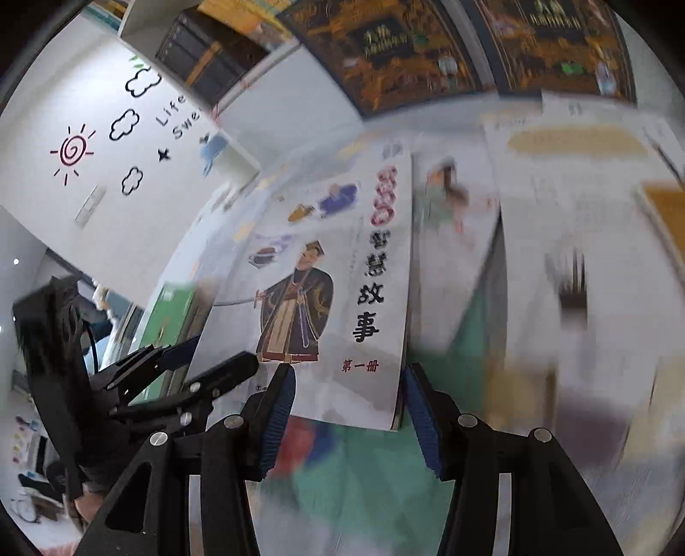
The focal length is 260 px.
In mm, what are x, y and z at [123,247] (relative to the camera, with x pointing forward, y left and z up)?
(1088, 1267, 314)

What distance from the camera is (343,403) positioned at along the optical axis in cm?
13.5

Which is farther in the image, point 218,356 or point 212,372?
point 218,356

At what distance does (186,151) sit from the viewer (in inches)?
49.31

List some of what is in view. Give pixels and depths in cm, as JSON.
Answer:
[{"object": "teal book", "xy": [367, 470], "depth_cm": 11.4}, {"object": "white book", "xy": [377, 265], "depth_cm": 16.6}, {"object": "green book", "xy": [175, 307], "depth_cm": 27.0}]

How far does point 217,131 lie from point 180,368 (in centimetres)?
50.2

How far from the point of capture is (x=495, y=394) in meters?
0.099

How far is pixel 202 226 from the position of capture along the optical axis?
0.574 m

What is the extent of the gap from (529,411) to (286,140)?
57.3 cm

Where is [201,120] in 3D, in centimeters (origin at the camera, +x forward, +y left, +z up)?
(127.3, 97.6, 123.5)

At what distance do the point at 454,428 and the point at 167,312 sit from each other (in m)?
0.343

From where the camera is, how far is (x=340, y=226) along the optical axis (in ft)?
0.679

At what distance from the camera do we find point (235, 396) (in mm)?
182

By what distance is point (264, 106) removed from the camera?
38.2 centimetres

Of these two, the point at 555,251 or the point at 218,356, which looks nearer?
the point at 555,251

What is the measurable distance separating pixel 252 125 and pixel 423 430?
0.590 m

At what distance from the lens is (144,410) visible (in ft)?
0.353

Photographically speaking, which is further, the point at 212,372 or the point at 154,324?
the point at 154,324
